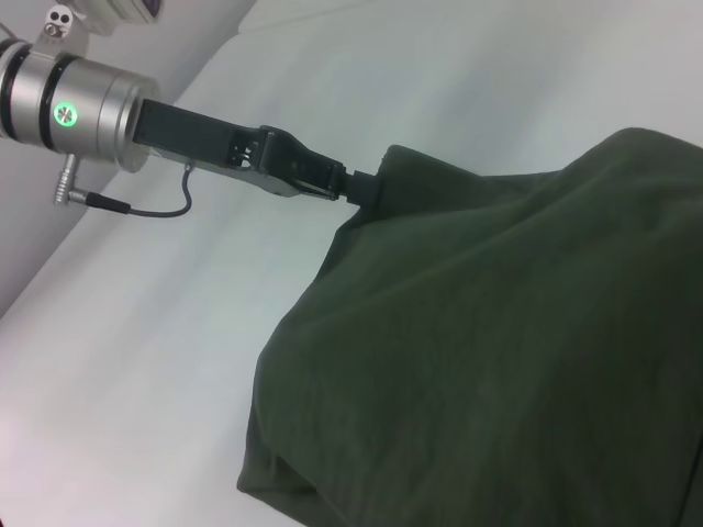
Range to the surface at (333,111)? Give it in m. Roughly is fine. 0.62
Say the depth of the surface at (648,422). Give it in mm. 261
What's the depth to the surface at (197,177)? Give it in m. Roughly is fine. 0.72
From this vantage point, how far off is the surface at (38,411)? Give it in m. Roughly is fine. 0.62
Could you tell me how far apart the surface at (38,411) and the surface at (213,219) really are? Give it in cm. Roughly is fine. 24
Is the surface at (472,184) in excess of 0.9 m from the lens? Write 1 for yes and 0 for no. 0
